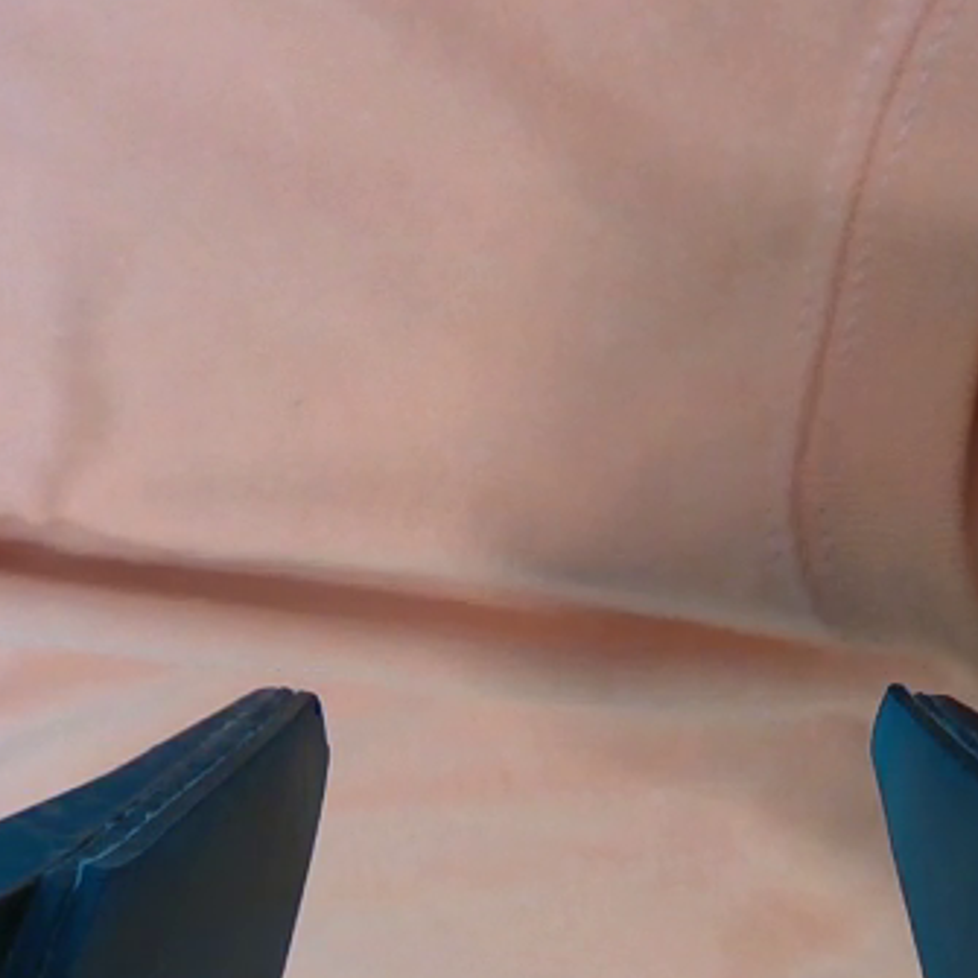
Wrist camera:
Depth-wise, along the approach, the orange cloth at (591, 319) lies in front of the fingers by 4.9 cm.
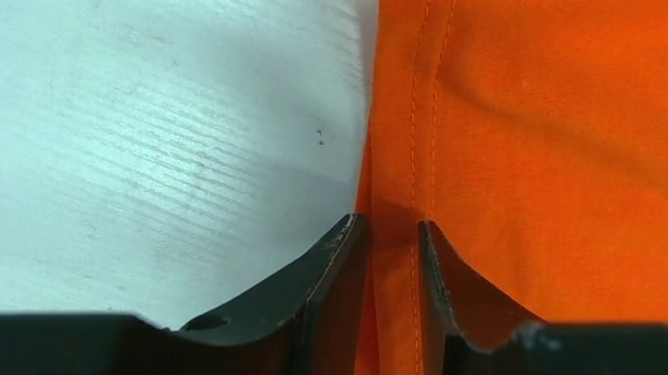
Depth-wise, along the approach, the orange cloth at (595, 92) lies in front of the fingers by 3.4 cm.
